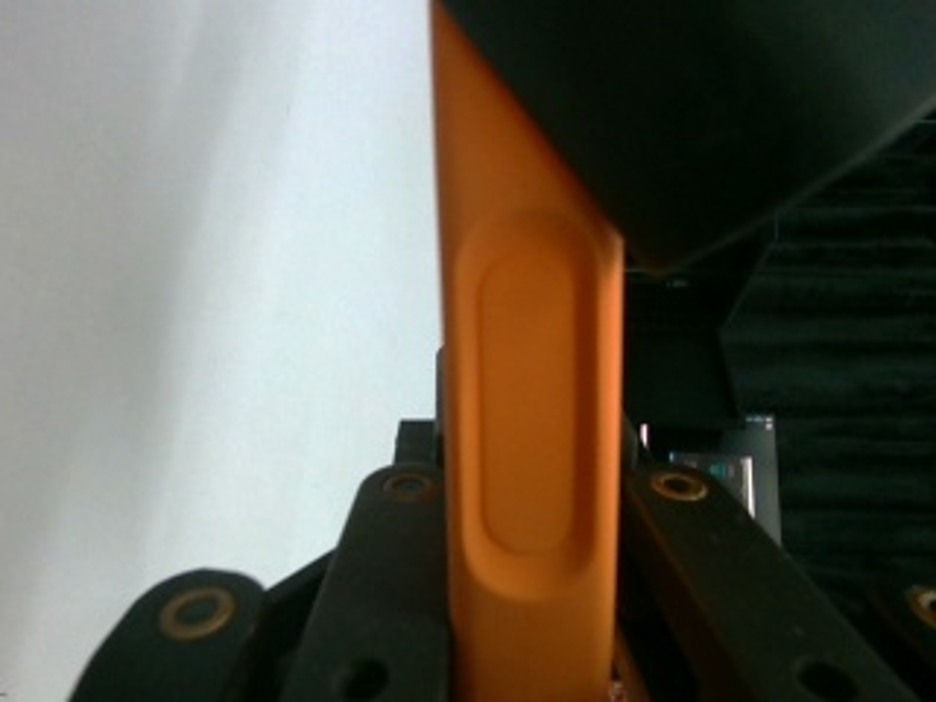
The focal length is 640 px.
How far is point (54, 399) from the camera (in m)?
0.142
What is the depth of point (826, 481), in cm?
207.4
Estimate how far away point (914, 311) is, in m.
2.185
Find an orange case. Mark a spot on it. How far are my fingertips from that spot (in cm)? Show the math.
Where the fingertips would meet: pixel (505, 387), depth: about 11.2 cm
Orange case: pixel (530, 250), depth: about 4.7 cm
Ahead = object depth - fingertip depth = 4.7 - 11.2 = -6.5 cm
Right of the fingertips: about -0.3 cm
Down from the fingertips: about -1.4 cm
Total distance = sqrt(ahead^2 + right^2 + down^2) = sqrt((-6.5)^2 + (-0.3)^2 + (-1.4)^2) = 6.7 cm
